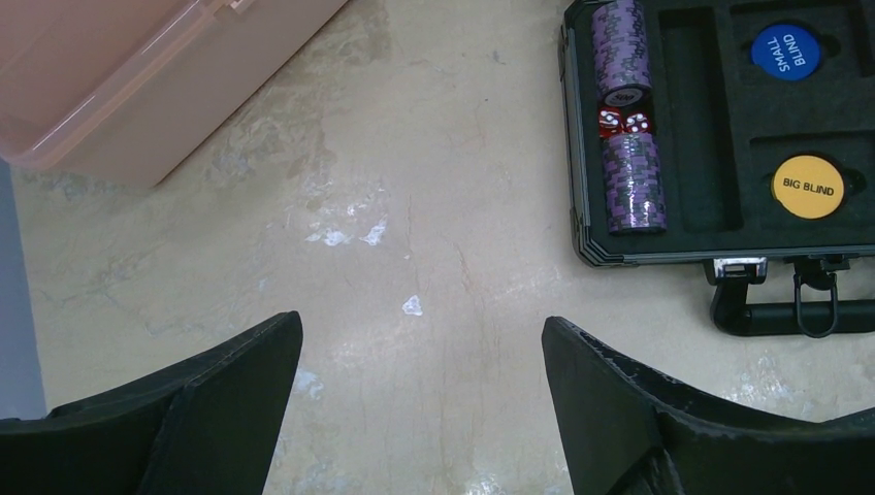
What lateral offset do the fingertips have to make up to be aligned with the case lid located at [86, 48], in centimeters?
Left: 21.3 centimeters.

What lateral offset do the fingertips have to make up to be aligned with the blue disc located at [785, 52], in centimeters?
Right: 27.2 centimeters.

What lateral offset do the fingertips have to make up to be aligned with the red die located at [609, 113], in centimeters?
Right: 13.3 centimeters.

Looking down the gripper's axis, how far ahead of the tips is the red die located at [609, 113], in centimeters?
22.0 centimeters.

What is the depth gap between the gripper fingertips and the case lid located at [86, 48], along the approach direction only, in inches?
7.6 inches.

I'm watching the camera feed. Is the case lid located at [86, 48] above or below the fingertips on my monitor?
Above.

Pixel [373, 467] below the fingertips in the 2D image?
Yep.

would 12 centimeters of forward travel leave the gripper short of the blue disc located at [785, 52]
Yep.

